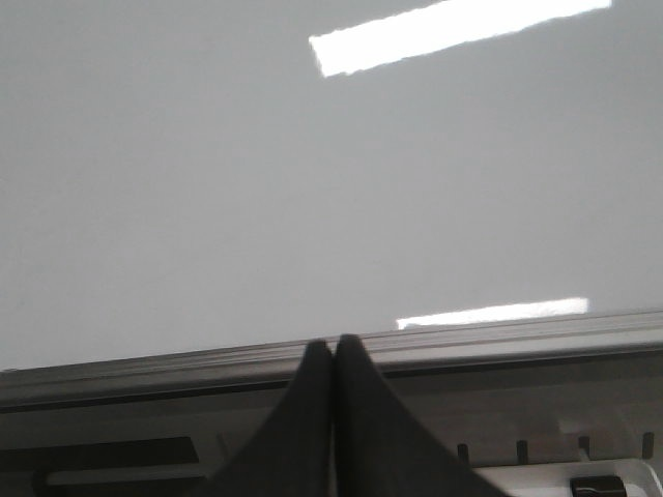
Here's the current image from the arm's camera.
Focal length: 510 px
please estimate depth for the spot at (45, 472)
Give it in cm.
41.1

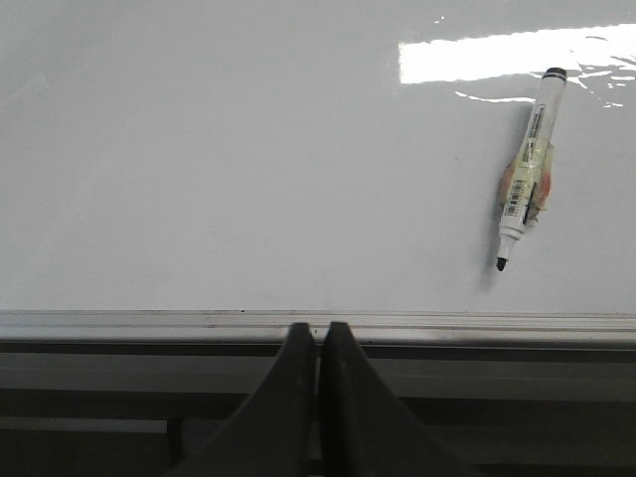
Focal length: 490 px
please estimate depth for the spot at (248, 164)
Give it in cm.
33.2

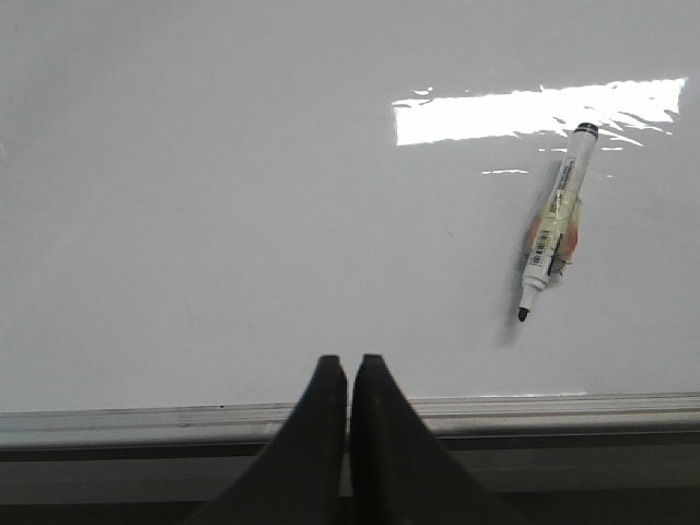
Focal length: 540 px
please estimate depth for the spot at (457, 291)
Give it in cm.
32.7

